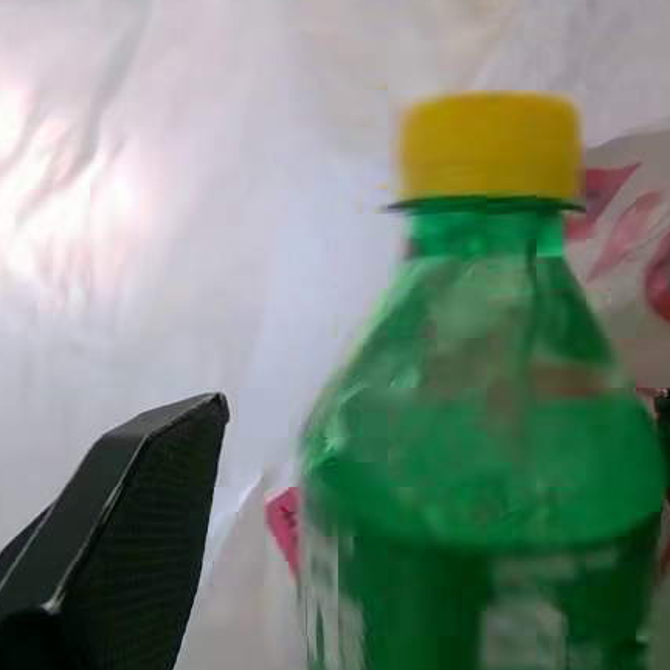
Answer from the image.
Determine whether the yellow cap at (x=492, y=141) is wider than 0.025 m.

No.

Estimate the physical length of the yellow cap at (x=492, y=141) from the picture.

2.5 cm.

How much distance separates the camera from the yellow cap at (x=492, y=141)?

7.8 cm.

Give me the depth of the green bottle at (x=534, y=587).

7.5 cm.

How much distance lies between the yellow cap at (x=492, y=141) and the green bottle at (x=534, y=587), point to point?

5.6 cm.

